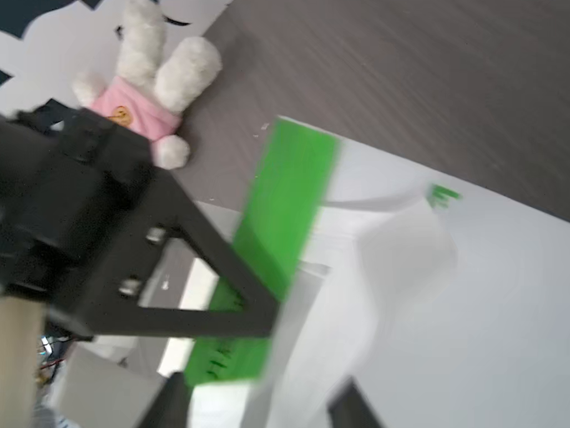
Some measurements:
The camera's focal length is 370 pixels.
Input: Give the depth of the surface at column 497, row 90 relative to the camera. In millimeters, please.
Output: 364 millimeters
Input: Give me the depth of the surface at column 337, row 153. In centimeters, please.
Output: 16.8 centimeters
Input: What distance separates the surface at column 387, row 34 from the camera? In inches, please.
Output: 17.4 inches
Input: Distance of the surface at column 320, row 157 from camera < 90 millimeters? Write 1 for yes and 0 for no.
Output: 0
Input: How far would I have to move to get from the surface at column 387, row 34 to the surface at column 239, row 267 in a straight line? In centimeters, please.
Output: 38.7 centimeters
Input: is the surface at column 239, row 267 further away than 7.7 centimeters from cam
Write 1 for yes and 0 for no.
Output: 1
